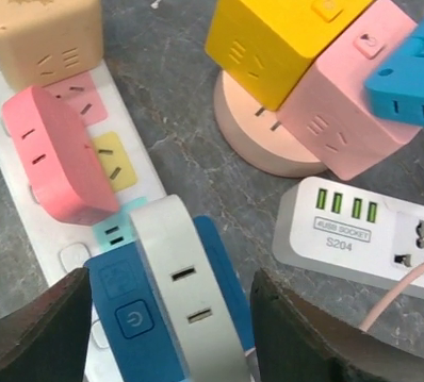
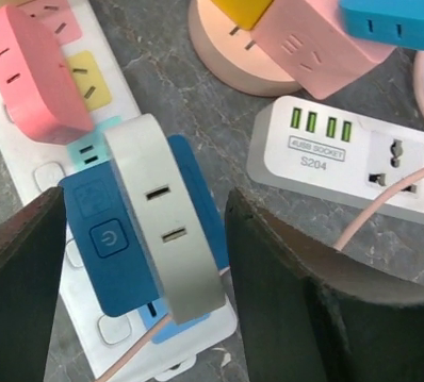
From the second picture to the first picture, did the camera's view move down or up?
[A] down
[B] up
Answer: [B] up
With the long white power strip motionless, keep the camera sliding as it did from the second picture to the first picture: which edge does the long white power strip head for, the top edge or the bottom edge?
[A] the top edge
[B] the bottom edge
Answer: [B] the bottom edge
